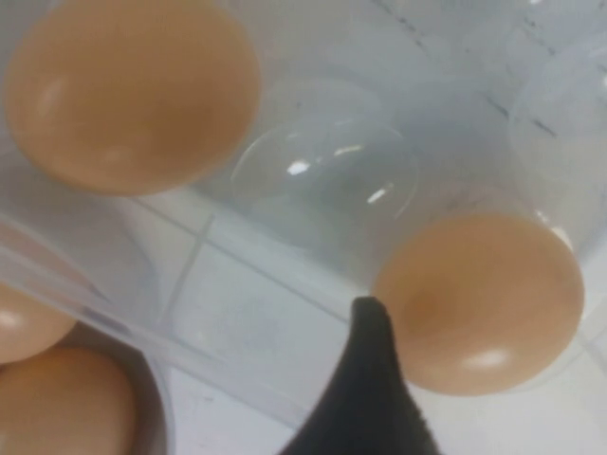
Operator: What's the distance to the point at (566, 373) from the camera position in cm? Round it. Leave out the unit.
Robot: 18
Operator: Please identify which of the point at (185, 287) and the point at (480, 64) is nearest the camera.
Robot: point at (480, 64)
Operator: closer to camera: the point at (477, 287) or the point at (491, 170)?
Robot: point at (477, 287)
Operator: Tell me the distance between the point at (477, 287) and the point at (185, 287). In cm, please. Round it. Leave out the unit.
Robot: 9
